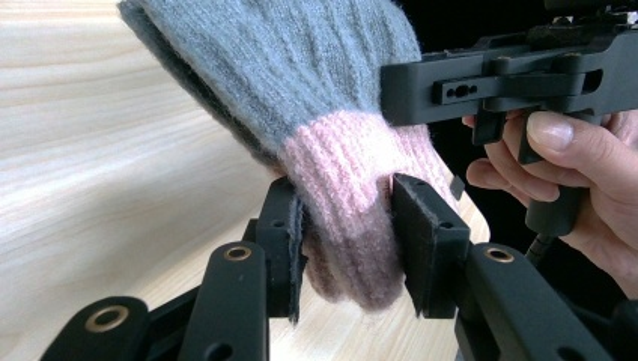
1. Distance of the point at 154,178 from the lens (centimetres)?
20.6 centimetres.
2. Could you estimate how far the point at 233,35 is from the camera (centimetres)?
10.2 centimetres.
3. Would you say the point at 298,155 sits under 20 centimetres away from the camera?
Yes.
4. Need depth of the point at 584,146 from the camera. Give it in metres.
0.139 metres.
